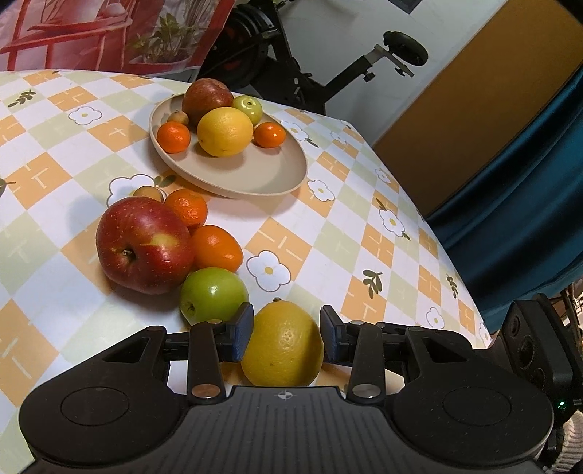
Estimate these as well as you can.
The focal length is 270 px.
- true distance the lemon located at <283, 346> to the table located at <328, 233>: 20 centimetres.
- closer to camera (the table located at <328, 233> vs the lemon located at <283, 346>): The lemon.
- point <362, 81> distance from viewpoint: 119 centimetres.
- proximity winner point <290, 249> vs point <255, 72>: Point <290, 249>.
